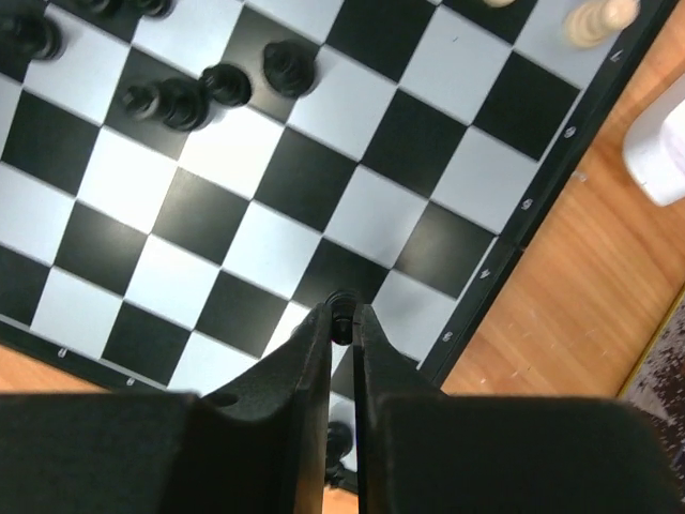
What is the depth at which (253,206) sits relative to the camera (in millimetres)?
186

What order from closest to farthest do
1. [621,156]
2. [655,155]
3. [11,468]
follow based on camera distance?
[11,468]
[655,155]
[621,156]

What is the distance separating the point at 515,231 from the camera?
0.186 m

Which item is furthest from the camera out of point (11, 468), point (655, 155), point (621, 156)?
point (621, 156)

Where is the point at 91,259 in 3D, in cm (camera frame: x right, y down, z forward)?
(-10.4, 0.1, 19.4)

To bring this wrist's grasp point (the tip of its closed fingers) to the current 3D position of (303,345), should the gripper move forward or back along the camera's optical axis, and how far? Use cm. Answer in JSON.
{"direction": "back", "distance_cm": 4.3}

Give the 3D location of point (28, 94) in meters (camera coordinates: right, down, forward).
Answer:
(-0.119, -0.062, 0.178)

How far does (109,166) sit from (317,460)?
14.1 cm

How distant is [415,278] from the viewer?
0.192 meters

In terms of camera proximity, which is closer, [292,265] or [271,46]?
[271,46]

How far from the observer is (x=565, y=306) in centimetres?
21.0

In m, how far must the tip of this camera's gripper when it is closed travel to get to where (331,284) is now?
0.045

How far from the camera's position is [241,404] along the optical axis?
0.233 feet

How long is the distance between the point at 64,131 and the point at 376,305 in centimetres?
14.1

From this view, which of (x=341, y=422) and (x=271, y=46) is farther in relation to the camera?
(x=341, y=422)

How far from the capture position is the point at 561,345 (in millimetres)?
215

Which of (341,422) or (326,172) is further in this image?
(341,422)

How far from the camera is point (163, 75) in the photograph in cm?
17.4

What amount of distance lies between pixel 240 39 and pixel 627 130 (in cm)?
16.2

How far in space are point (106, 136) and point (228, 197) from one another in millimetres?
52

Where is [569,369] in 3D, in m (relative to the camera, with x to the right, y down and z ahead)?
(0.111, 0.055, 0.218)

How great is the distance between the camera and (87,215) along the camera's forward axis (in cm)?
18.9

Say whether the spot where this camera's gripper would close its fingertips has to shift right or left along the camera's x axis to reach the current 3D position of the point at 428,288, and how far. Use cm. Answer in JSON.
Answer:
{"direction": "right", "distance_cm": 3.6}

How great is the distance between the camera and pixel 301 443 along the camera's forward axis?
8.1 centimetres

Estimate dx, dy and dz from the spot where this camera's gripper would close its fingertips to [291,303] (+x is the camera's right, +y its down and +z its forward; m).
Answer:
(-0.022, 0.001, 0.047)

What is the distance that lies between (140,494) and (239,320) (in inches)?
6.64
